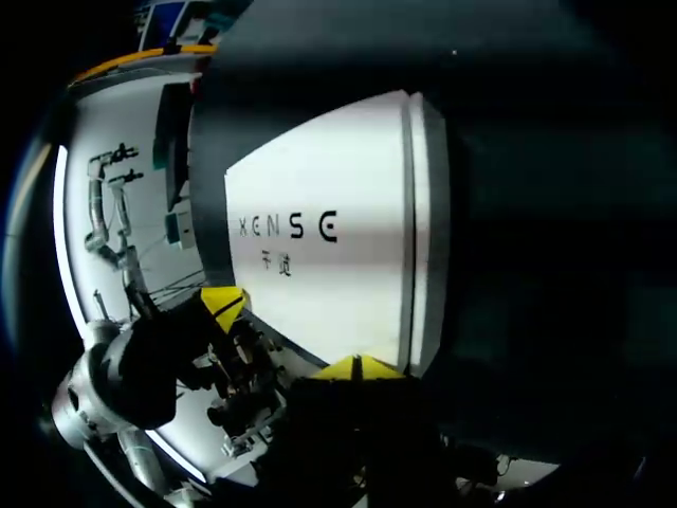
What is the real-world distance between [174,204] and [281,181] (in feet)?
5.858

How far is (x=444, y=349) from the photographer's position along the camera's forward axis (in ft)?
0.439

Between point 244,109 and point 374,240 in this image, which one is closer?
point 374,240

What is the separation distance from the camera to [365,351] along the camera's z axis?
10.4cm

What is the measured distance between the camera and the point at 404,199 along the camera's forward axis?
0.078 metres

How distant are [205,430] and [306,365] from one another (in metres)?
2.507

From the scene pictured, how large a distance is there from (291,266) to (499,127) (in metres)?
0.140

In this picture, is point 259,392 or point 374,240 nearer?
point 374,240

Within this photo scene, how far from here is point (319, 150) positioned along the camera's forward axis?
90mm

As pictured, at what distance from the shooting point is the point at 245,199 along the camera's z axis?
6.17 inches

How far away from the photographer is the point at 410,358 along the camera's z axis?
94 mm

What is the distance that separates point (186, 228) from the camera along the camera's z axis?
2053 millimetres

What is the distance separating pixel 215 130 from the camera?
295mm

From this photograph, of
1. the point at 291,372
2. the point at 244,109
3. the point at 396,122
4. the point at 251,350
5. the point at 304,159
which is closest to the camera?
the point at 396,122

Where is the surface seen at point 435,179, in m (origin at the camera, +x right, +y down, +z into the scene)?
(0.034, -0.038, 0.082)

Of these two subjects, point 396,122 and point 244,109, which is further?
point 244,109

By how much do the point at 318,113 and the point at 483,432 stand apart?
0.295m

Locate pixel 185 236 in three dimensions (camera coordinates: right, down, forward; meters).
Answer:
(-1.997, -0.415, 2.056)

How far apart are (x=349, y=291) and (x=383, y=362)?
0.037 m

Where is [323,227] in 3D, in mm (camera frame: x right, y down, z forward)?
(-15, -21, 104)

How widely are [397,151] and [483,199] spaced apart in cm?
5.5

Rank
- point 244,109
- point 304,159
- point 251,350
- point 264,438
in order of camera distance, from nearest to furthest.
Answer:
point 304,159
point 244,109
point 251,350
point 264,438

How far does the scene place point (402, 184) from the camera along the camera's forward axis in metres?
0.076
